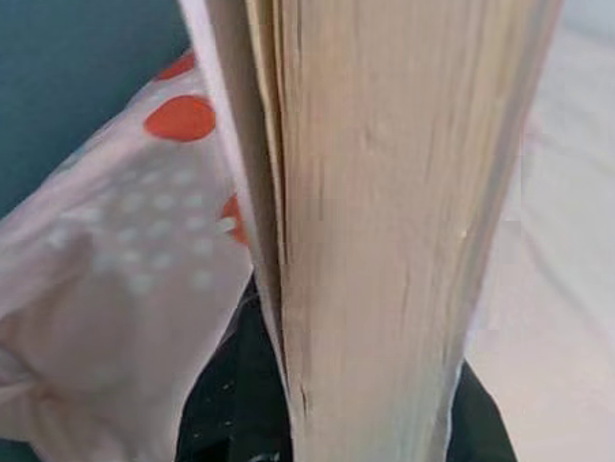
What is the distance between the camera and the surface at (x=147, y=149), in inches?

Depth: 16.3 inches.

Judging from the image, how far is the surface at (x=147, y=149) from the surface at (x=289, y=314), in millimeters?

Around 378 millimeters, point to point.

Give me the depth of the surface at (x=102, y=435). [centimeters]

Depth: 38.6 centimeters.

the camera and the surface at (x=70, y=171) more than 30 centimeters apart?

Yes

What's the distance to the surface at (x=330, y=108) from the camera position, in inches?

The camera is 2.2 inches from the surface at (x=330, y=108).

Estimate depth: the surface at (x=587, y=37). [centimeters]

91.4 centimeters.

